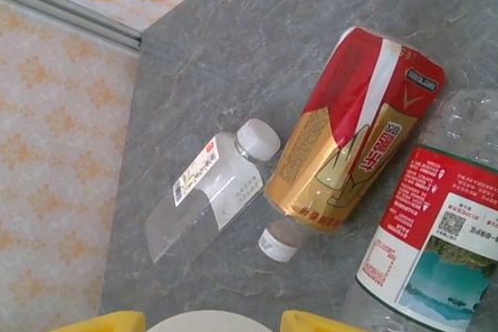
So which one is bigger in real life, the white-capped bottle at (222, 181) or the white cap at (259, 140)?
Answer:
The white-capped bottle.
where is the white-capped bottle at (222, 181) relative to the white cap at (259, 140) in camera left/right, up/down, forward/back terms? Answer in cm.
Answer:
3.3 centimeters to the left, 3.9 centimeters down and 3.3 centimeters forward.
